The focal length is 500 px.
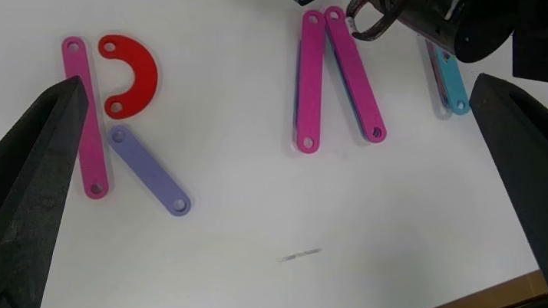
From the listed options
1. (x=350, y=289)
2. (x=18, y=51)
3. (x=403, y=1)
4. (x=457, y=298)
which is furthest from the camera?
(x=457, y=298)

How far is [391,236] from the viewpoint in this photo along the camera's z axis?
44.2cm

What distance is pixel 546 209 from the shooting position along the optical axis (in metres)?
0.100

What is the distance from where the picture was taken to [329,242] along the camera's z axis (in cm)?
42.4

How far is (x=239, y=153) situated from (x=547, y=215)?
32.2 centimetres

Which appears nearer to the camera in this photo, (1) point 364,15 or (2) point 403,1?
(2) point 403,1

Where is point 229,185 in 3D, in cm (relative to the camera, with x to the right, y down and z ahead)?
(-3.6, 2.5, 40.4)

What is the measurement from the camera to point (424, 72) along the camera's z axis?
48.1cm

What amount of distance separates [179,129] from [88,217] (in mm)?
96

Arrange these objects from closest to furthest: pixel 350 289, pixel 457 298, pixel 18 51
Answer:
pixel 18 51
pixel 350 289
pixel 457 298

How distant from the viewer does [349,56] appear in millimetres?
447

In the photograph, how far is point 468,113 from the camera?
48.9cm

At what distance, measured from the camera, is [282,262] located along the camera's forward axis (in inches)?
16.09

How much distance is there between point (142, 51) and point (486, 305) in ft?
1.409

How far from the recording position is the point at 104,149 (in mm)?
377

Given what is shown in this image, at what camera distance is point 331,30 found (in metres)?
0.446

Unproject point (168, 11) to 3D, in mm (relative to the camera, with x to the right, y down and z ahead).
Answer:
(-90, -122, 410)

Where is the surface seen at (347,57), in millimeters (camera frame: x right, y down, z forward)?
(66, -88, 446)

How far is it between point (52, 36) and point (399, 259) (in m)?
0.343

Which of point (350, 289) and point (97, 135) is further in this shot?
point (350, 289)

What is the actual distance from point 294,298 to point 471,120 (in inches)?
9.57

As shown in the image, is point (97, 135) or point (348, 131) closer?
point (97, 135)

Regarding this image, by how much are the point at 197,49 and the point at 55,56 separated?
4.49 inches
